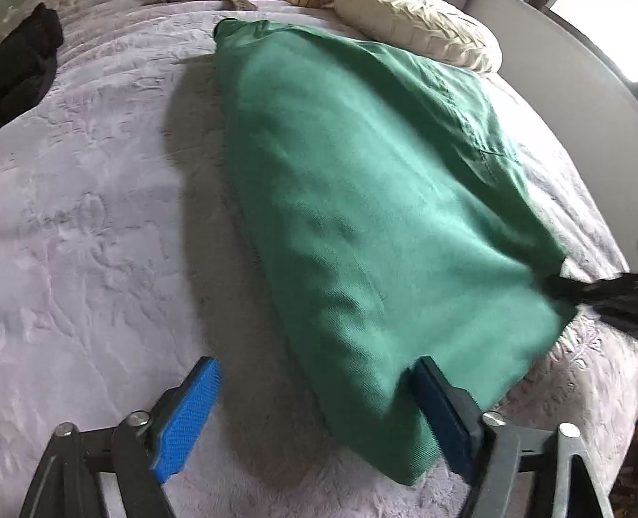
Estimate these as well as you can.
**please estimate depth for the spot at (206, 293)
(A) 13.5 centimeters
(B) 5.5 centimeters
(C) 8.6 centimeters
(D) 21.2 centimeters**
A

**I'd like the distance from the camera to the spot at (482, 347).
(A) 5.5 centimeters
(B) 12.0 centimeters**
B

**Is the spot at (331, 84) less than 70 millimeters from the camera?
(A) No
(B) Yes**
A

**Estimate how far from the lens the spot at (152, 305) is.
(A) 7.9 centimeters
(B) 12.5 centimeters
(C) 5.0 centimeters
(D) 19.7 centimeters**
B

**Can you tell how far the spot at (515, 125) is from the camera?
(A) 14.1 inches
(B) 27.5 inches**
A

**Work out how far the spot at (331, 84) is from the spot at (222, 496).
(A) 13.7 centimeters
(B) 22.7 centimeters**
B

